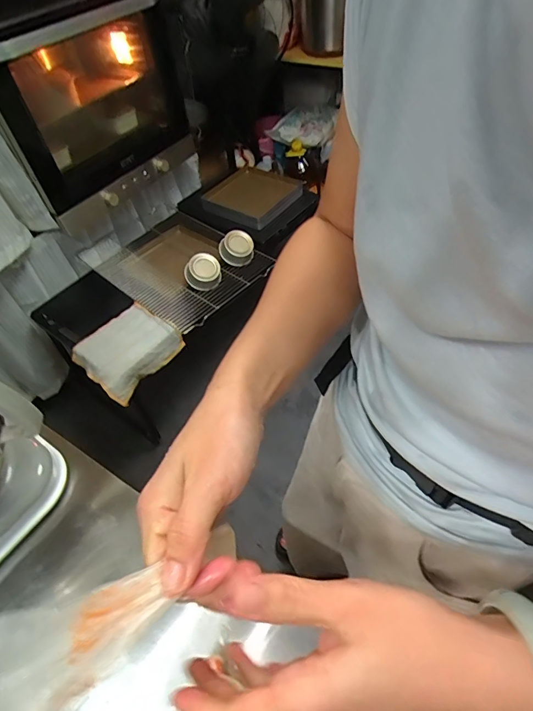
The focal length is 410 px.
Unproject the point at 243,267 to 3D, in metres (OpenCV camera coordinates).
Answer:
(-0.076, -0.292, 1.374)

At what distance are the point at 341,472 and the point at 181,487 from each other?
22.3cm

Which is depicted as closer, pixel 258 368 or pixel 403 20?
pixel 403 20

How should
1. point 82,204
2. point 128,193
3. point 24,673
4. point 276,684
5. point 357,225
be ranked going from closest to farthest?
1. point 24,673
2. point 276,684
3. point 357,225
4. point 82,204
5. point 128,193

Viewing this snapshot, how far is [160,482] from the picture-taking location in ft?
0.70

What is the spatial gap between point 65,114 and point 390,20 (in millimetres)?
1591

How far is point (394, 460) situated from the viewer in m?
0.34

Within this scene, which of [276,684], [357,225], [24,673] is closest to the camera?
[24,673]

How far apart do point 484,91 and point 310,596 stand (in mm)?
233

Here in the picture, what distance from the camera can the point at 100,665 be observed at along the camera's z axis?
0.573 feet

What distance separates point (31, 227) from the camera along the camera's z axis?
1.41 meters

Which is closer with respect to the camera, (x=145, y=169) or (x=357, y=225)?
(x=357, y=225)

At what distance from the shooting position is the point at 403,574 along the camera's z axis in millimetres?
385

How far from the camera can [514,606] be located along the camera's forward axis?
20.0 cm

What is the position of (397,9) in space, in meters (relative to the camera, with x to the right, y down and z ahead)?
(0.063, -0.166, 0.197)

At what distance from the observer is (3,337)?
57.28 inches

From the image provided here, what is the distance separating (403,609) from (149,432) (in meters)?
1.46

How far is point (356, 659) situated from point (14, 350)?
5.382ft

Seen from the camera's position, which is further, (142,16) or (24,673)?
(142,16)

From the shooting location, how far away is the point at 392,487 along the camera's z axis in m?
0.35

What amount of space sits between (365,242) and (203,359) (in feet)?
4.43

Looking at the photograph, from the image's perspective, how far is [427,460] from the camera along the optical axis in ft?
0.98

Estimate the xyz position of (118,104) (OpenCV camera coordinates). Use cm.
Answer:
(-61.1, -103.9, 170.7)
